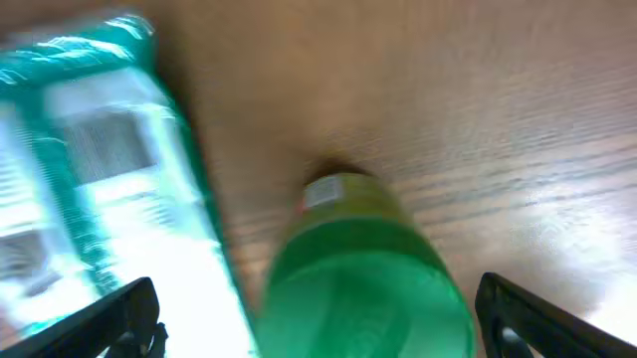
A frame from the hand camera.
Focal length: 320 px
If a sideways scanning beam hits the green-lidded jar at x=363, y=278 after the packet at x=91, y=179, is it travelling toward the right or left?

Right.

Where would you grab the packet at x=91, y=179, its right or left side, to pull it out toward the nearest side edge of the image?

Left.

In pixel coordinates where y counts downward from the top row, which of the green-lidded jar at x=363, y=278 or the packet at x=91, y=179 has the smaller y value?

The packet.

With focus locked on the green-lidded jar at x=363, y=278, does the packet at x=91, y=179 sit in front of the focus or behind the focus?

Behind the focus.

